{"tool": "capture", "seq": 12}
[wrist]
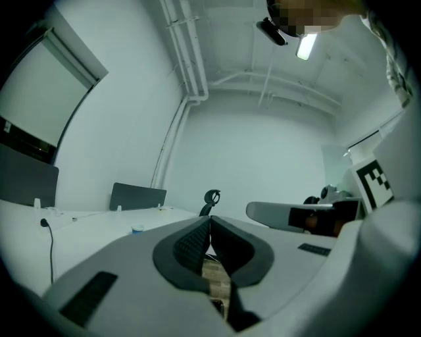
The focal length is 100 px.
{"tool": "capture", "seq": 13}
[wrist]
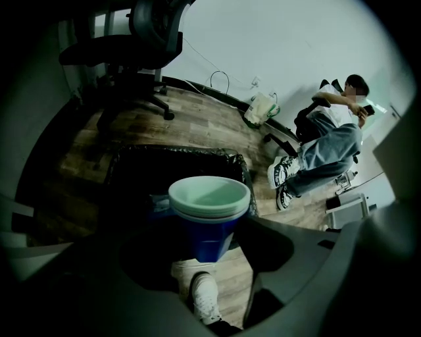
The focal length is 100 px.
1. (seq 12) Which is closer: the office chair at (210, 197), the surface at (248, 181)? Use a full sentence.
When the office chair at (210, 197) and the surface at (248, 181) are compared by distance to the camera, the closer is the office chair at (210, 197).
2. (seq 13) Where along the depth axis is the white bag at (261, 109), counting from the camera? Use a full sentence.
The distance from the camera to the white bag at (261, 109) is 0.78m.
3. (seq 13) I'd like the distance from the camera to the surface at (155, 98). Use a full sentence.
In camera coordinates, the surface at (155, 98) has a depth of 0.46m.
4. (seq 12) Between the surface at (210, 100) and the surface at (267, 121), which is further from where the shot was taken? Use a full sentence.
Of the surface at (267, 121) and the surface at (210, 100), the one farther from the camera is the surface at (210, 100).
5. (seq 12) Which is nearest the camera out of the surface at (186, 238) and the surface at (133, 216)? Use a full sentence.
Out of the surface at (186, 238) and the surface at (133, 216), closest to the camera is the surface at (186, 238).
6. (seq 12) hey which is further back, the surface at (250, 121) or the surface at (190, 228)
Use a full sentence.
Comparing how far the surface at (250, 121) and the surface at (190, 228) are from the camera, the farther is the surface at (250, 121).
